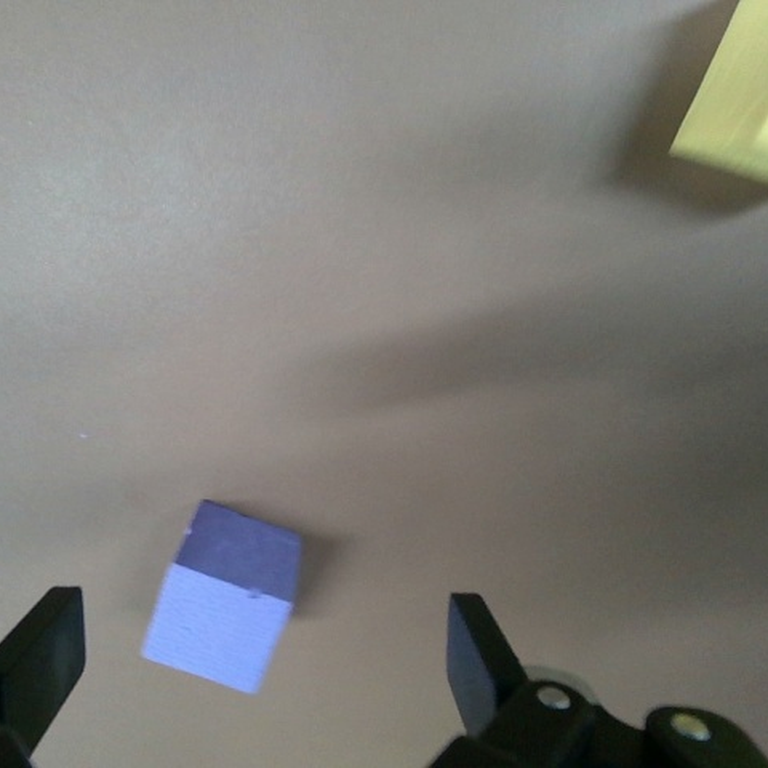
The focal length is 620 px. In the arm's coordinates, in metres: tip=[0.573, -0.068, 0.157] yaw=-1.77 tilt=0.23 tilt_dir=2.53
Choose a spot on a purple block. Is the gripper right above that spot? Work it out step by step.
Purple block: pixel (223, 599)
Where the gripper would land: (313, 421)
Gap right in the picture ≈ -0.038 m
Gap up in the picture ≈ -0.067 m
Picture right, in the arm's axes = (cos(yaw), sin(yaw)) = (cos(-1.77), sin(-1.77)) = (-0.198, -0.980)
Picture up, in the arm's axes = (-sin(yaw), cos(yaw)) = (0.980, -0.198)
Move = gap right · picture right + gap up · picture up = -0.038 · (-0.198, -0.980) + (-0.067) · (0.980, -0.198) = (-0.058, 0.051) m
Goal = tip + move = (0.573, -0.068) + (-0.058, 0.051) = (0.515, -0.017) m
Distance to move = √((-0.058)² + 0.051²) = 0.077 m
Lined up (within 0.02 m)? 0.077 ≥ 0.02, so no
